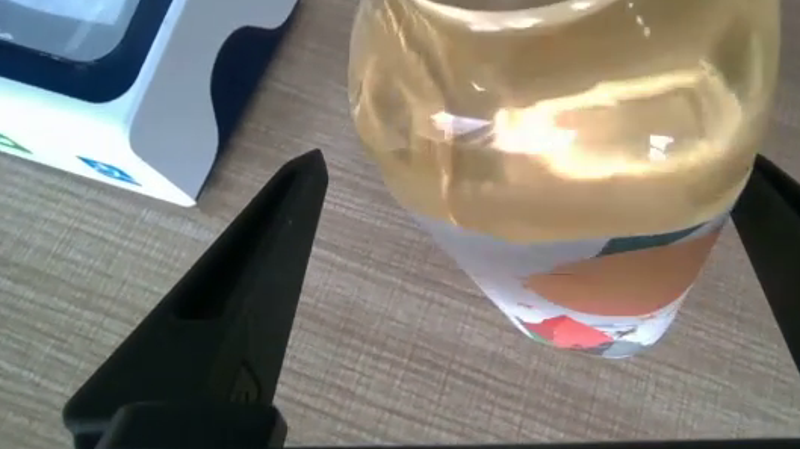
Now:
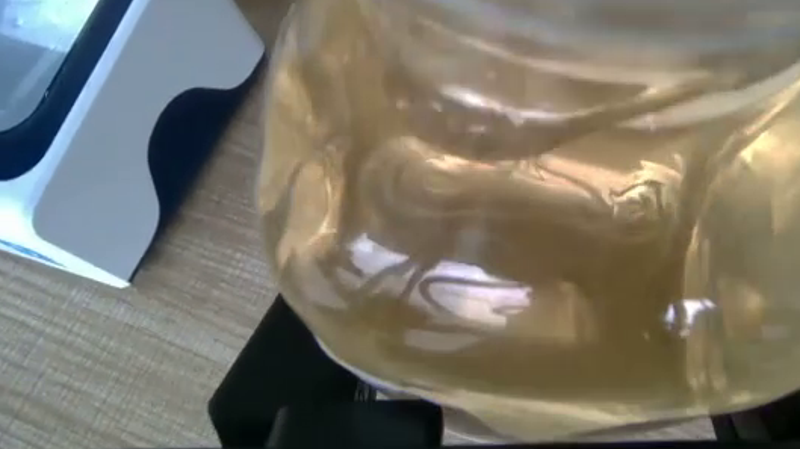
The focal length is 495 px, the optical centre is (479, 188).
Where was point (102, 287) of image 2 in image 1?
[169, 207]
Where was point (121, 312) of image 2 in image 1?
[188, 228]
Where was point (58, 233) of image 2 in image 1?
[146, 147]
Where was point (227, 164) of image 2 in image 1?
[270, 99]
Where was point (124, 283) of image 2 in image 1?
[192, 202]
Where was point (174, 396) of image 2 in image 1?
hidden
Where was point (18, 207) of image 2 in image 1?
[119, 123]
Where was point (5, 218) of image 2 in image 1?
[106, 134]
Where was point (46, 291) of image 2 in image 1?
[118, 211]
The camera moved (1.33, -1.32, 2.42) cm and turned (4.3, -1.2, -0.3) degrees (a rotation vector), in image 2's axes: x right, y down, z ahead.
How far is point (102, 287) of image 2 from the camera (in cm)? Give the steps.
Same point in image 1: (169, 207)
Lens distortion: small
Without the rotation = (169, 207) rotated by (-4.3, 1.2, 0.3) degrees = (181, 242)
Shift in x = 181 − 102 = 79 px
Pixels from centre = 181 − 479 = -298 px
Depth = (focal length × move right − pixels from centre × move ahead) / shift = (495 × 1.33 − (-298) × 2.42) / 79 = (658.35 − (-721.16)) / 79 = 1379.51 / 79 = 17.5 cm
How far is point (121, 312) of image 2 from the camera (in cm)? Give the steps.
Same point in image 1: (188, 228)
Lens distortion: small
Without the rotation = (188, 228) rotated by (-4.3, 1.2, 0.3) degrees = (199, 263)
Shift in x = 199 − 121 = 78 px
Pixels from centre = 199 − 479 = -280 px
Depth = (focal length × move right − pixels from centre × move ahead) / shift = (495 × 1.33 − (-280) × 2.42) / 78 = (658.35 − (-677.6)) / 78 = 1335.95 / 78 = 17.1 cm
